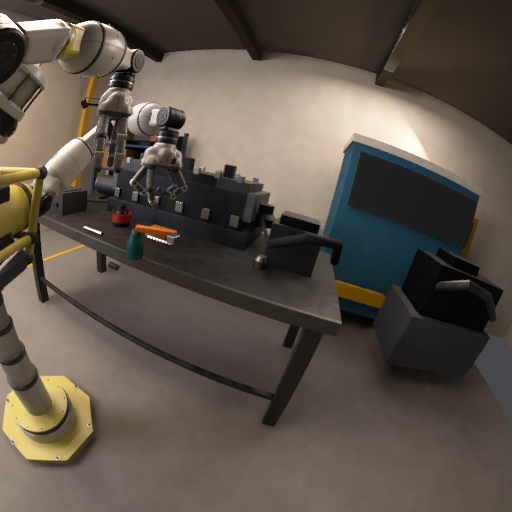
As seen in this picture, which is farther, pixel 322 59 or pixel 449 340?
pixel 322 59

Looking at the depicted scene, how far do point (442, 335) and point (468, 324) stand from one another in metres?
0.303

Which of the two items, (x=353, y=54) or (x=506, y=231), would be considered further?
(x=506, y=231)

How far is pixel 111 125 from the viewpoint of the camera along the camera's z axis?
2.923 feet

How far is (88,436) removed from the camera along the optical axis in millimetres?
744

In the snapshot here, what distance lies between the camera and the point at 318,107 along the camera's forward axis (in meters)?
2.625

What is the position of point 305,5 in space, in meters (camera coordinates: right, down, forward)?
(0.465, -2.352, 1.347)

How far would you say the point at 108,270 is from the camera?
233.6 centimetres

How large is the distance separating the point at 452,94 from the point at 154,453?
435.7 cm

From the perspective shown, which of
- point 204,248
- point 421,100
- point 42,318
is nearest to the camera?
point 204,248

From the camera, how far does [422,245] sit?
1.946 metres

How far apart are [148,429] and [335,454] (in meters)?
1.061

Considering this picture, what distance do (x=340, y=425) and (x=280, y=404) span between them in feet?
1.775

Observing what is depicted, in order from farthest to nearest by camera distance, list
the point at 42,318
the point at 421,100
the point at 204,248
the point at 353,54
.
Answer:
the point at 421,100
the point at 353,54
the point at 42,318
the point at 204,248

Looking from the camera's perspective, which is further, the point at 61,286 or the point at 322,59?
the point at 322,59

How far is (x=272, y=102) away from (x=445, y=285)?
2.872m

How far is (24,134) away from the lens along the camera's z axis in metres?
1.821

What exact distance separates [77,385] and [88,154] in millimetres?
1249

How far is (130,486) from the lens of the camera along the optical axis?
62.4cm

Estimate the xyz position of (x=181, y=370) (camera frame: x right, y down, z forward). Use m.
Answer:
(-0.499, 0.766, 1.438)

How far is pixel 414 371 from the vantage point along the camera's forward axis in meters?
1.808

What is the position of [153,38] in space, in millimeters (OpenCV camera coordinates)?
(-1488, -3157, 2255)

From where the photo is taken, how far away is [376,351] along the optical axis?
2.062 meters
